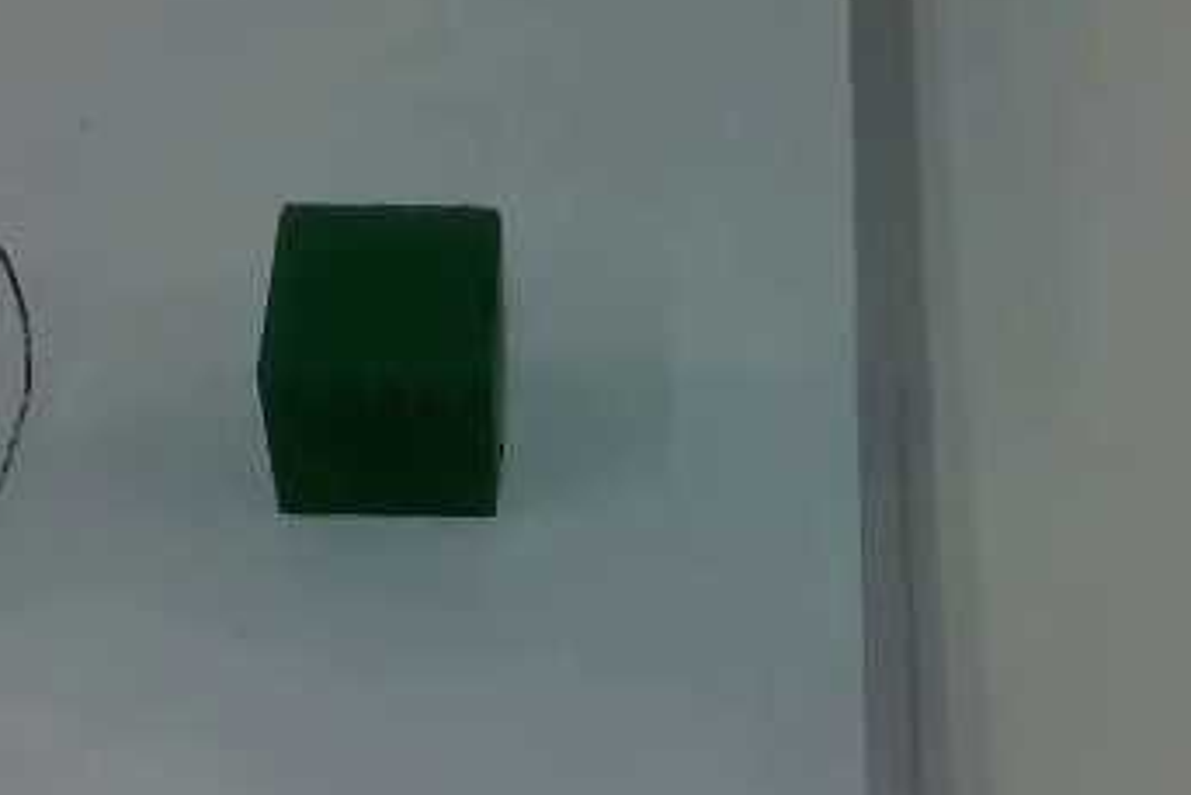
Please work out how wide the green cube at x=383, y=362 is. 5.0 cm.
Estimate depth: the green cube at x=383, y=362. 43.5 cm.
